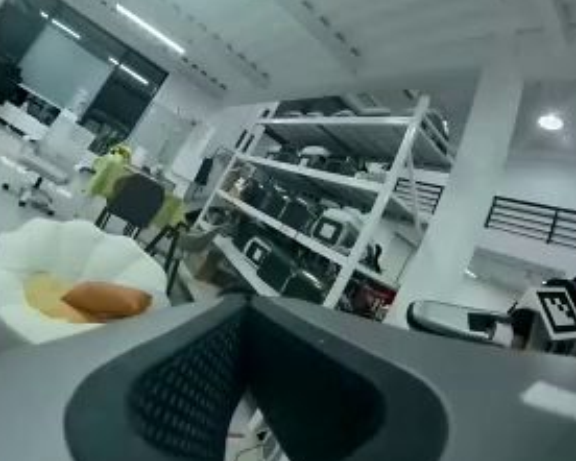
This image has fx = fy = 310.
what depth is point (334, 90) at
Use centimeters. approximately 347.3 cm
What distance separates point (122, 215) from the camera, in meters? approximately 2.379 m
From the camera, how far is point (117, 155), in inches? approximately 98.8 in
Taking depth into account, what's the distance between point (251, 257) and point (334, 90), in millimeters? approximately 2268 mm
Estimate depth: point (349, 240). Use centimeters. approximately 187.1 cm
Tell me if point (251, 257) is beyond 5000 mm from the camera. no
